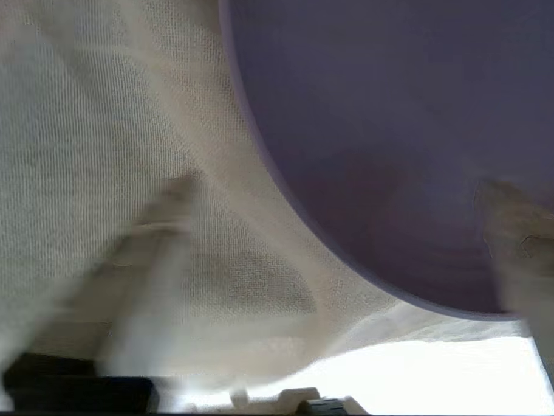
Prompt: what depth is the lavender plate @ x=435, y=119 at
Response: ~145 millimeters

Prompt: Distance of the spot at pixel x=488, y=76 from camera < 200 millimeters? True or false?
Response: True

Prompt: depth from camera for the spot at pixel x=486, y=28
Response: ~142 millimeters

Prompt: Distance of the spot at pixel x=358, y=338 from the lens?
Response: ~171 millimeters

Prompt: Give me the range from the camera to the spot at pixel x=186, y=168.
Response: ~132 millimeters

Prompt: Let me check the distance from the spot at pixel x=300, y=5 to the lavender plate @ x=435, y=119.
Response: ~64 millimeters

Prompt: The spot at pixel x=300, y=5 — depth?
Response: ~126 millimeters

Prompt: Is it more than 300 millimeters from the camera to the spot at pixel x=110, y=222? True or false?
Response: False

